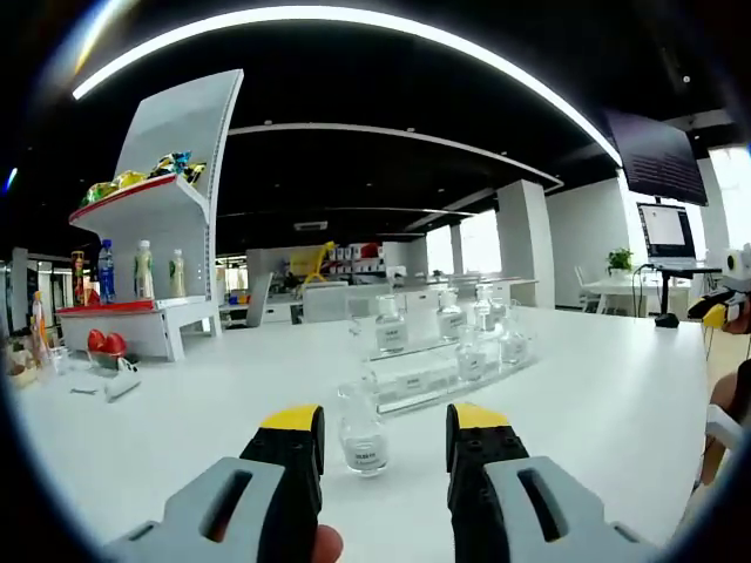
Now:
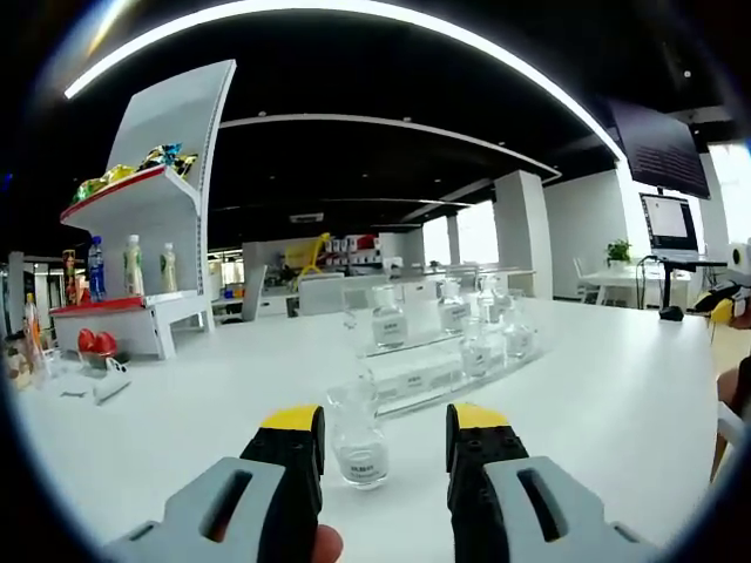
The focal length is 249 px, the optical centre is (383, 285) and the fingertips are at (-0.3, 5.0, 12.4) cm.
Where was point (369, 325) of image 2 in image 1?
[373, 332]
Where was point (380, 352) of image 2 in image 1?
[382, 356]
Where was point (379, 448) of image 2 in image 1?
[380, 439]
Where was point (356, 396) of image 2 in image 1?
[361, 391]
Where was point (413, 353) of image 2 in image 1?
[412, 358]
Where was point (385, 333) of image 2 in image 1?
[387, 339]
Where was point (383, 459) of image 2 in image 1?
[383, 449]
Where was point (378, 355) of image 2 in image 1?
[380, 360]
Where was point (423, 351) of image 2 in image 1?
[421, 356]
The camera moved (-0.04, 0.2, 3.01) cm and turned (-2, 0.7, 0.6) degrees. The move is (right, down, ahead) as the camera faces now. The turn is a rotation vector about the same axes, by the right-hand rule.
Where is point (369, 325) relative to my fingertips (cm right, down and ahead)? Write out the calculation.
Same point in image 1: (373, 332)
Lens distortion: small
With the camera's turn undone = (373, 332) rotated by (2, -0.7, -0.6) degrees = (370, 323)
Disparity in y = 323 - 325 = -2 px, too small to triangulate
Depth ~ 32.7 cm
Right of the camera ~ -1.9 cm
Down from the camera ~ 5.4 cm
From the fingertips = (right, down, depth) - fingertips = (-1.9, 5.4, 32.7) - (-0.3, 5.0, 12.4) = (-1.6, 0.4, 20.3) cm
Between the fingers? no
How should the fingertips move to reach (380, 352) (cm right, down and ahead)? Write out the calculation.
Same point in image 1: (382, 356)
Lens distortion: small
With the camera's turn undone = (382, 356) rotated by (2, -0.7, -0.6) degrees = (380, 347)
Disparity in y = 347 - 352 = -5 px, too small to triangulate
Depth ~ 32.0 cm
Right of the camera ~ -0.3 cm
Down from the camera ~ 8.9 cm
From the fingertips = (right, down, depth) - fingertips = (-0.3, 8.9, 32.0) - (-0.3, 5.0, 12.4) = (0.0, 3.9, 19.6) cm
Between the fingers? no
